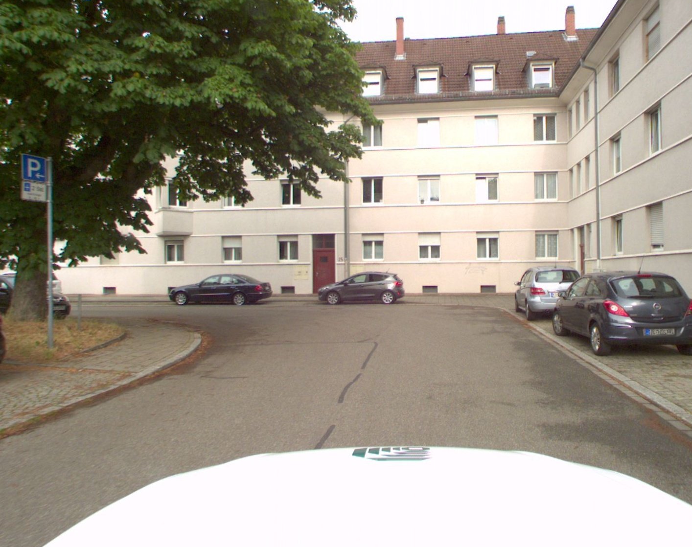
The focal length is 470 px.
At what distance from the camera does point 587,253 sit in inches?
809

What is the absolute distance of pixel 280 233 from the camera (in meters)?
26.4

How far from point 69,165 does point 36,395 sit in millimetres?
6328

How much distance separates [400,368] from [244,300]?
52.9 ft

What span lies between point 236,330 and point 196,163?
19.0ft

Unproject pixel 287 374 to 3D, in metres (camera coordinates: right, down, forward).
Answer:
(-0.86, 1.51, 7.34)

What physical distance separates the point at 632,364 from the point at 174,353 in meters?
7.97

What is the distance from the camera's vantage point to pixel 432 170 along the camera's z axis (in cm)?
2475

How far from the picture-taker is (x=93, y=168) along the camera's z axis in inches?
465

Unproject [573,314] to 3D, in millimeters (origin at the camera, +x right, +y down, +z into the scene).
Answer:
(4606, 827, 9213)

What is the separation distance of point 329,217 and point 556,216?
11.9m

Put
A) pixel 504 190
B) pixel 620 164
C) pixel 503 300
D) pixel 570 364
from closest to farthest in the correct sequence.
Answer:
pixel 570 364 < pixel 620 164 < pixel 503 300 < pixel 504 190

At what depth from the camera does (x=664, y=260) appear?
13294mm

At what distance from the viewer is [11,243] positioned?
10.4 meters

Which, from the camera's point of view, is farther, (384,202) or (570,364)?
(384,202)

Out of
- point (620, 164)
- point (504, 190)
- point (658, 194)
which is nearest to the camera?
point (658, 194)

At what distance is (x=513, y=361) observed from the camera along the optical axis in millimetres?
7585

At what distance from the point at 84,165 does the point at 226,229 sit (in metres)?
15.4

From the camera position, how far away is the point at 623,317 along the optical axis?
24.6ft

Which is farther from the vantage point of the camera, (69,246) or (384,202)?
(384,202)

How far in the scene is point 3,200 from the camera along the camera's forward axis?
10606 millimetres

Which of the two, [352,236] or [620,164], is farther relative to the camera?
[352,236]

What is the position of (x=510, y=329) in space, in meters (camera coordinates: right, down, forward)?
(4.09, 1.37, 11.44)
